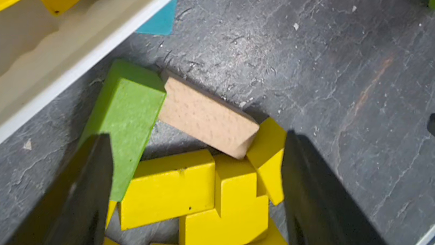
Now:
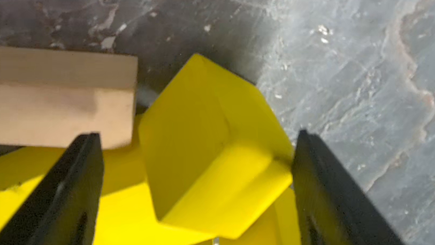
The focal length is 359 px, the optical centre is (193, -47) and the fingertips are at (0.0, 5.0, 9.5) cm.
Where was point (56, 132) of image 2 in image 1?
[223, 138]
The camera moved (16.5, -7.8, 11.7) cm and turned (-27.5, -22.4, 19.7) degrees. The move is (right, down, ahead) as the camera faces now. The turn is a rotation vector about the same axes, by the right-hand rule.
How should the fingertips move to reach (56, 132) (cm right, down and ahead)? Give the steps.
In image 1: (223, 138)
Lens distortion: small
Without the rotation = (223, 138) rotated by (27.5, 22.4, -19.7) degrees = (400, -82)
Shift in x = 400 - 56 = 344 px
Pixels from centre = 400 - 193 = 207 px
Depth = (focal length * move right - pixels from centre * move ahead) / shift = (359 * 16.5 - 207 * 11.7) / 344 = (5923.5 - 2421.9) / 344 = 3501.6 / 344 = 10.2 cm
Right of the camera ~ -3.9 cm
Down from the camera ~ 4.8 cm
Offset = (right, down, depth) - fingertips = (-3.9, 4.8, 10.2) - (0.0, 5.0, 9.5) = (-3.9, -0.2, 0.7) cm
Between the fingers? maybe
